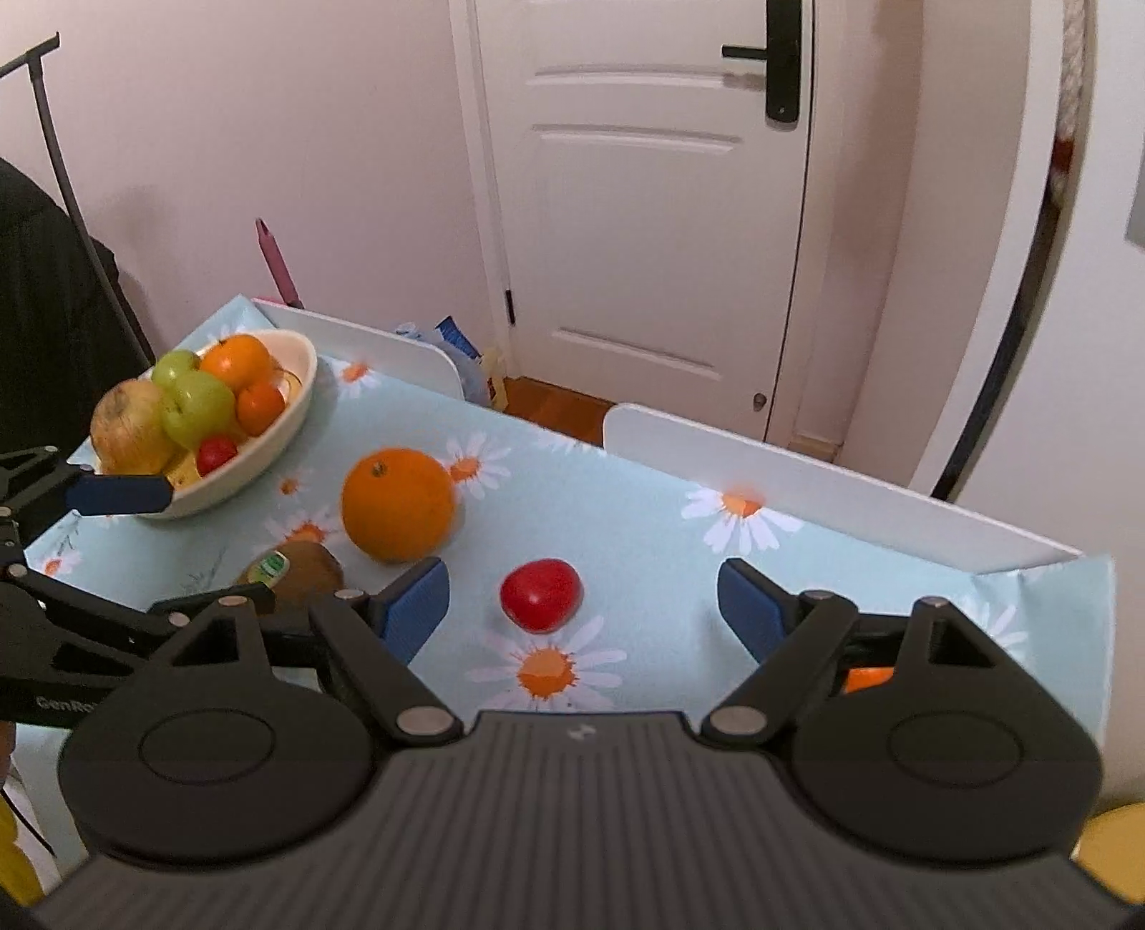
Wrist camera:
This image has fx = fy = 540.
Prompt: the red tomato-like fruit seen at (542, 592), width
1: 6.5 cm
2: 1.8 cm
3: 12.2 cm
4: 3.4 cm
Response: 4

Prompt: What's the spatial distance between the big orange seen at (399, 505) and the kiwi seen at (295, 569)?
1: 2.4 cm
2: 8.9 cm
3: 3.7 cm
4: 5.8 cm
Response: 4

Prompt: How far does the camera sit from the kiwi?
1: 9.7 cm
2: 21.0 cm
3: 4.5 cm
4: 45.3 cm
Response: 2

